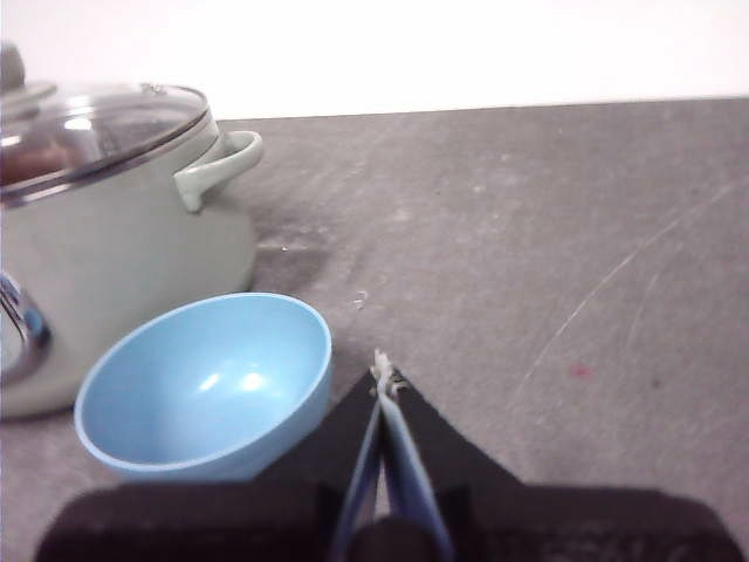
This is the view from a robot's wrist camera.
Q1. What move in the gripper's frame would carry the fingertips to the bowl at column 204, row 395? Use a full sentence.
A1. It's 10.1 centimeters to the left, 9.7 centimeters down and 14.1 centimeters forward.

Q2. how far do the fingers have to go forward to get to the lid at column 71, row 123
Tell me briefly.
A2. About 31.9 centimeters.

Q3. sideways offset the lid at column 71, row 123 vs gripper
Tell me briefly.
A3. About 24.5 centimeters to the left.

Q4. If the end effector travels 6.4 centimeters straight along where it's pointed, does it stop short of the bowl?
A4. yes

